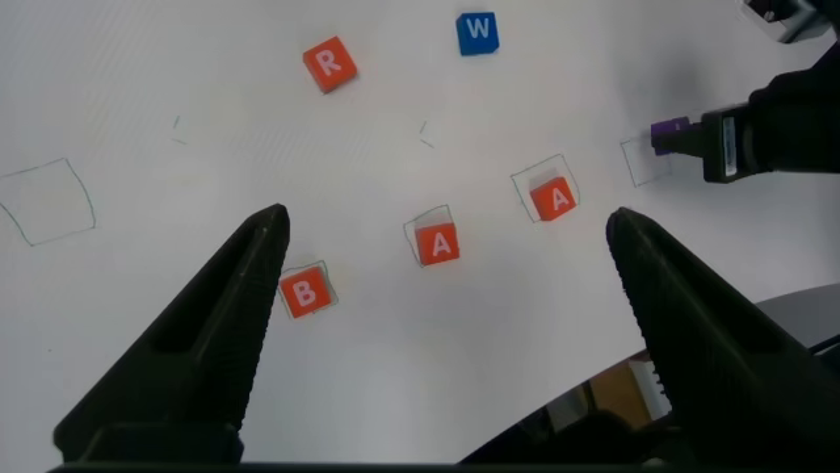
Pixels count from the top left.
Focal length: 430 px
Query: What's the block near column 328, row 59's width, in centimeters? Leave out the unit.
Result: 3.2
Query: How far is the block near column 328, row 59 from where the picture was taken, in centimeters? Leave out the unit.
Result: 31.3
